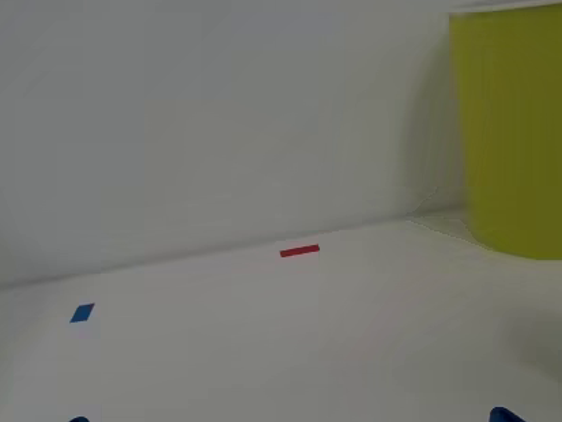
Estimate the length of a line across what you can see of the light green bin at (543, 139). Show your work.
Actual span ≈ 22.4 cm
Edges: (536, 7), (536, 257)
Apparent span = 257 - 7 = 250 px
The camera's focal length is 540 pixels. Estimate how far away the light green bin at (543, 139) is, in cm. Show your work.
Distance from the camera = focal length * actual span / apparent span = 540 * 22.4 / 250 = 48.4 cm
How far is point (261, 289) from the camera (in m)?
0.55
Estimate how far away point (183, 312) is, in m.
0.54
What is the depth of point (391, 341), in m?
0.44
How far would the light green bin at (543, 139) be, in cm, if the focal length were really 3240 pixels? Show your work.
Distance from the camera = focal length * actual span / apparent span = 3240 * 22.4 / 250 = 290.3 cm
